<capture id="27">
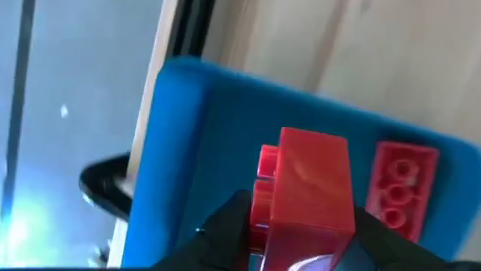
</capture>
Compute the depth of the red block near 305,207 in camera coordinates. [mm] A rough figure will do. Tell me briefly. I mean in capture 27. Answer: I'd estimate 77 mm.
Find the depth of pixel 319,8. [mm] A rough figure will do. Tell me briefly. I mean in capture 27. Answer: The camera is 224 mm from pixel 319,8.
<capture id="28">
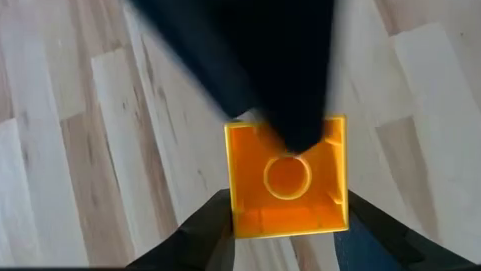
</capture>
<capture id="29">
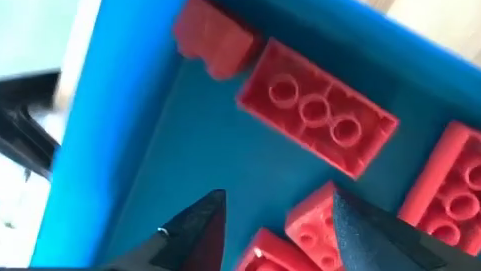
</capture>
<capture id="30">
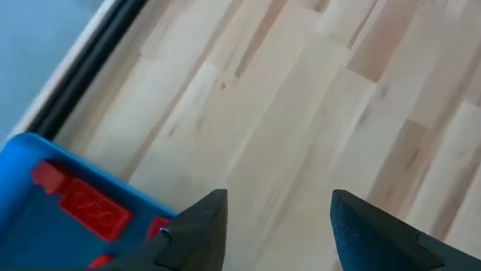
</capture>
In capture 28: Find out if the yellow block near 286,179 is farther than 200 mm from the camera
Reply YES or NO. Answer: NO
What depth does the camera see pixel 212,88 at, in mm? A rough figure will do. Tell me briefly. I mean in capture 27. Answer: I'd estimate 253 mm.
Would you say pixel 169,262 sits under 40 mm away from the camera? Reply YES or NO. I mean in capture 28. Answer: NO
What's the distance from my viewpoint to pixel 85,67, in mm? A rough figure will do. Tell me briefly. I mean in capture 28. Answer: Estimated at 321 mm.
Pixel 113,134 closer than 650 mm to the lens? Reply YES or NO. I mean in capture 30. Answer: YES
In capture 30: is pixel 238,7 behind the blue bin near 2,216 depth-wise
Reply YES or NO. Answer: YES
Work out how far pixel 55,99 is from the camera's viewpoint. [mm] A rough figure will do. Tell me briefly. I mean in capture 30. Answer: 351 mm.
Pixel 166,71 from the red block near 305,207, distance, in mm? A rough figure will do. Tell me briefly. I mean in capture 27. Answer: It's about 147 mm.
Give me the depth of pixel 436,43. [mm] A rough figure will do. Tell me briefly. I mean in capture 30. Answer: Its depth is about 355 mm.
